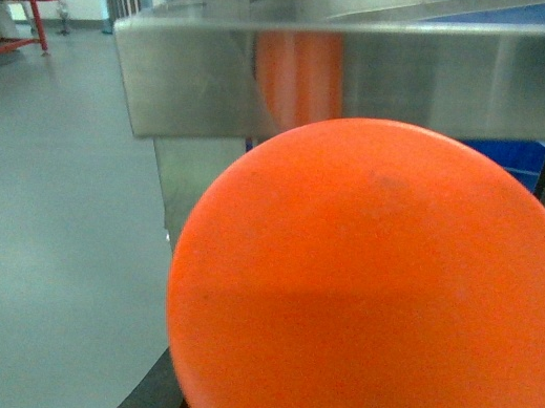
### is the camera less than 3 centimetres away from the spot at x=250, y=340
No.

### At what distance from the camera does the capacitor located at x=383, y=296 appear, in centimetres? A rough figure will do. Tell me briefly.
The depth of the capacitor located at x=383, y=296 is 6 centimetres.

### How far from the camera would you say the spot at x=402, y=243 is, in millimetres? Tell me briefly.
The spot at x=402, y=243 is at a depth of 64 millimetres.

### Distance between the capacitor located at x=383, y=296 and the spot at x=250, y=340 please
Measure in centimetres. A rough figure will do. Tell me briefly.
Between the capacitor located at x=383, y=296 and the spot at x=250, y=340, the distance is 2 centimetres.

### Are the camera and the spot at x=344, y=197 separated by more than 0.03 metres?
Yes.

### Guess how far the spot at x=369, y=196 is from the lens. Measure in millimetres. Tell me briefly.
From the lens, the spot at x=369, y=196 is about 67 millimetres away.

